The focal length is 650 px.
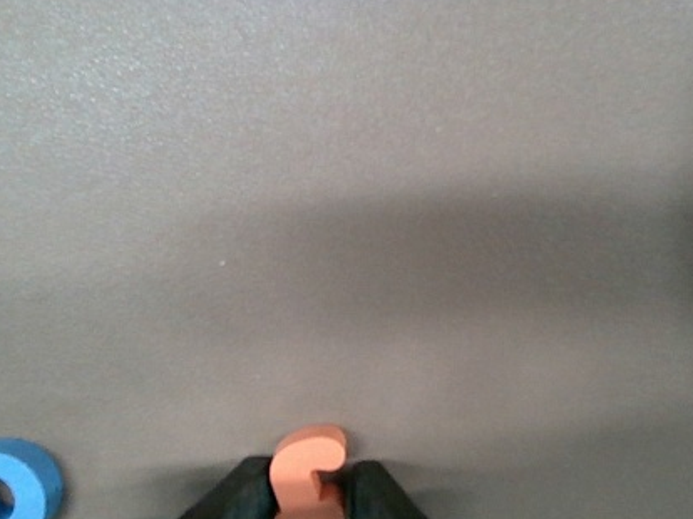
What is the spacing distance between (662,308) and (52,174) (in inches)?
5.46

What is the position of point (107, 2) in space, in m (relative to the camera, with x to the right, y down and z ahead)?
(-0.051, -0.055, 0.139)

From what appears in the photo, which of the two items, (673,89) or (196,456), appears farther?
(196,456)

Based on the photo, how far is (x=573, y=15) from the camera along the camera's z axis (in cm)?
13.3

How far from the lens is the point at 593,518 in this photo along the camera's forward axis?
15.0 centimetres

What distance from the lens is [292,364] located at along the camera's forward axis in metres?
0.149

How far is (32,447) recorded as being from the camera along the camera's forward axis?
15.5cm

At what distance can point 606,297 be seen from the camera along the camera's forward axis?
14.2 centimetres

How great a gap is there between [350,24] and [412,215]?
0.140 ft

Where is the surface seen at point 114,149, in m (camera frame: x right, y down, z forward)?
(-0.051, -0.024, 0.144)

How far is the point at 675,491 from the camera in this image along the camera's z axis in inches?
5.81

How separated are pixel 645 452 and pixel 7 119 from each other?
0.533 ft

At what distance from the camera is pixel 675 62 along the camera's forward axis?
0.133 m

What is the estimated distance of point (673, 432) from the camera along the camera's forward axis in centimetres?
14.5

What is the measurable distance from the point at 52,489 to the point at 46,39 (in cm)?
10.3

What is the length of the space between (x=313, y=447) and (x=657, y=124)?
101mm

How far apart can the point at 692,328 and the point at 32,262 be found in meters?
0.149

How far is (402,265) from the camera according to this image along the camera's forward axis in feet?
0.472

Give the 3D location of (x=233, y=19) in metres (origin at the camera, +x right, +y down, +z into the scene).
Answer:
(-0.024, -0.051, 0.138)
